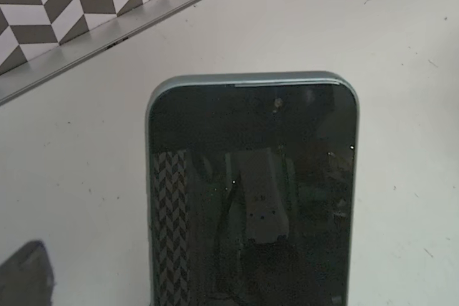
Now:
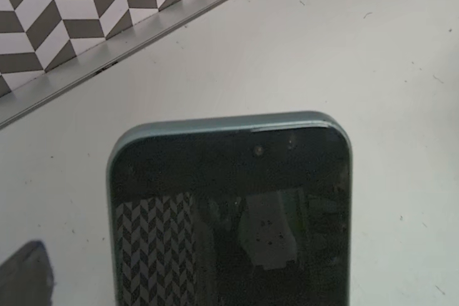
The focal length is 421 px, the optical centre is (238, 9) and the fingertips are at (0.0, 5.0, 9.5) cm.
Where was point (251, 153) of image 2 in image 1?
[271, 106]
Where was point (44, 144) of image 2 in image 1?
[59, 111]
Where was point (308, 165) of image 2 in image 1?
[321, 119]
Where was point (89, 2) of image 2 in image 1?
out of view
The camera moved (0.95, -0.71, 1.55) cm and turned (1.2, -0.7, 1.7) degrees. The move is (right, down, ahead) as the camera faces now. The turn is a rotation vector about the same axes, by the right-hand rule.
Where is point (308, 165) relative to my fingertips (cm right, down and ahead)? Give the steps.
Match in image 1: (321, 119)
Lens distortion: small
With the camera's turn undone = (321, 119) rotated by (-1.2, 0.7, -1.7) degrees = (330, 126)
Parallax in y = 126 − 165 = -39 px
Pixels from centre = 126 − 9 = 117 px
Depth = (focal length × move down − pixels from centre × move ahead) / parallax = (421 × (-0.71) − 117 × 1.55) / (-39) = (-298.91 − 181.35) / (-39) = -480.26 / (-39) = 12.3 cm
Right of the camera ≈ 2.0 cm
Down from the camera ≈ 4.3 cm
Offset = (right, down, depth) − fingertips = (2.0, 4.3, 12.3) − (0.0, 5.0, 9.5) = (2.0, -0.7, 2.8) cm
Would the fingertips close on that exact spot? no
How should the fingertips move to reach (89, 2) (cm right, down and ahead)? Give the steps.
Match in image 1: out of view, so can't triangulate
Depth by eye ≈ 31.0 cm
Right of the camera = (x − centre x) × depth / focal length = (89 − 238) × 31.0 / 421 = -11.0 cm
Down from the camera = (y − centre y) × depth / focal length = (2 − 9) × 31.0 / 421 = -0.5 cm
Offset = (right, down, depth) − fingertips = (-11.0, -0.5, 31.0) − (0.0, 5.0, 9.5) = (-11.0, -5.5, 21.5) cm
Would the fingertips close on that exact spot? no
